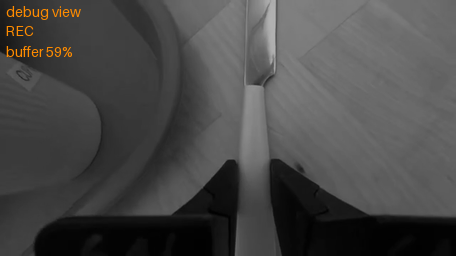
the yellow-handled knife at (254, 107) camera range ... 101 mm.
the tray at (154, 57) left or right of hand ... Left.
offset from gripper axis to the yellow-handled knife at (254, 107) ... Right 1 mm; up 30 mm.
